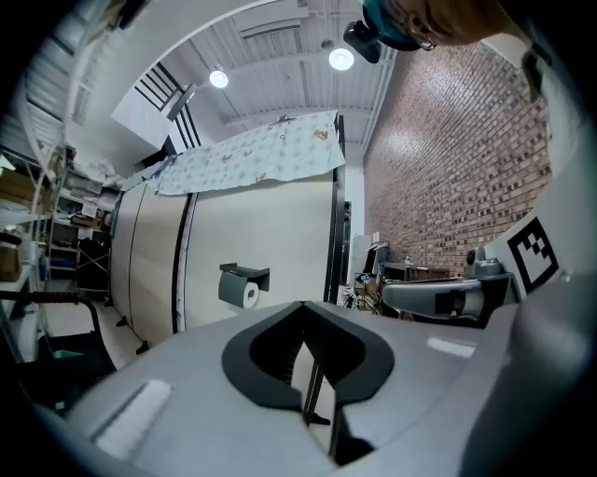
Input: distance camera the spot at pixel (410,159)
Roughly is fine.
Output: The depth is 206 cm.
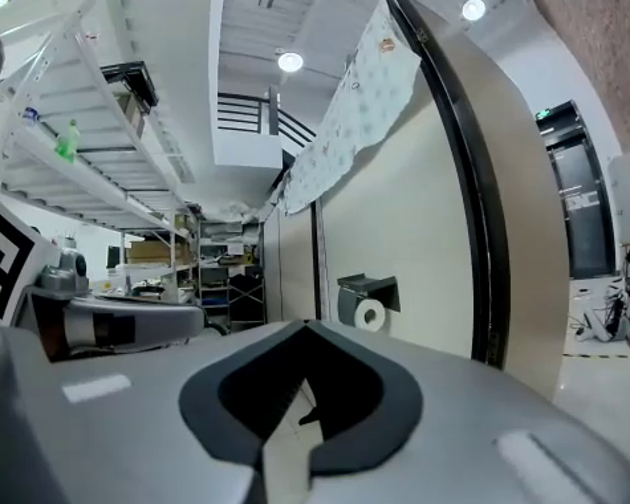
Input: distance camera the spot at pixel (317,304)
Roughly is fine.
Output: The depth is 115 cm.
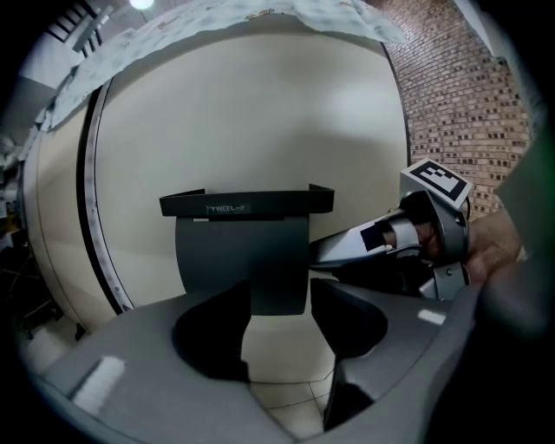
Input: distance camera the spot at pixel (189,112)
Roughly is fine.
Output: The depth is 17 cm.
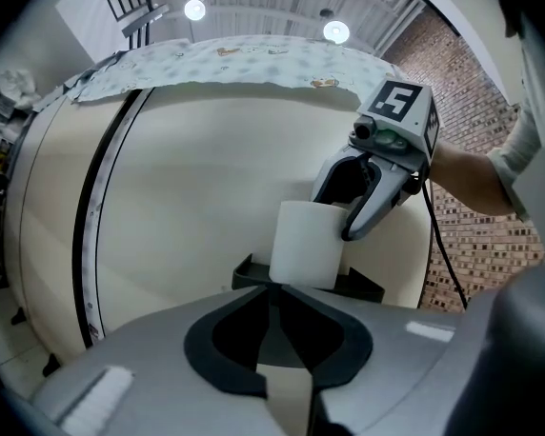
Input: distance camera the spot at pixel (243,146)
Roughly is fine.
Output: The depth is 27 cm.
